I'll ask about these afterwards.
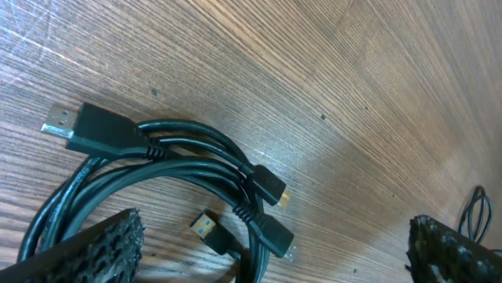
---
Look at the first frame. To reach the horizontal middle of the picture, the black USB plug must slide right.
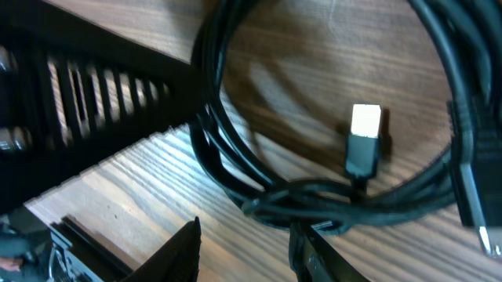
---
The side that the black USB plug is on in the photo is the right.
